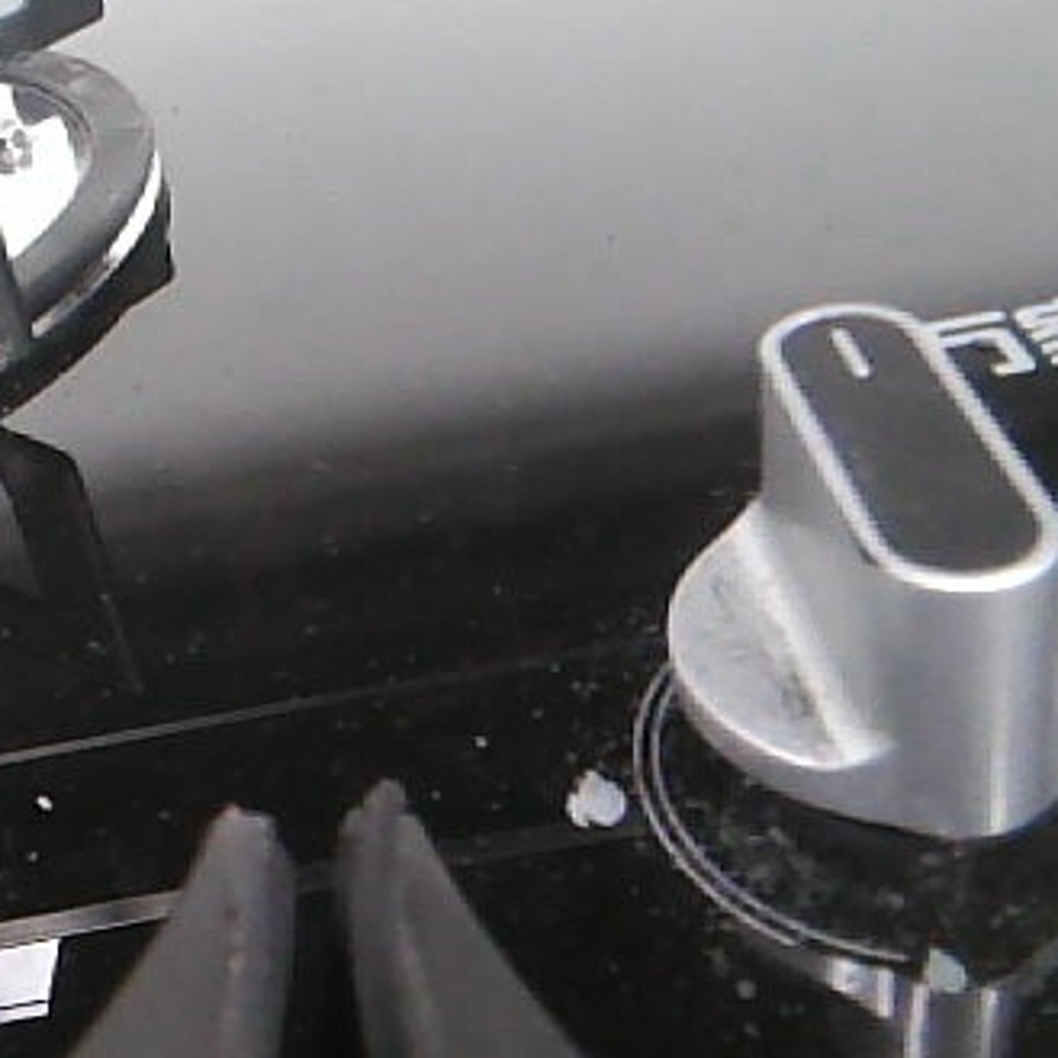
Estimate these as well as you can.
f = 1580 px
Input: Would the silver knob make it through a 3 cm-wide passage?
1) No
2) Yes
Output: 1
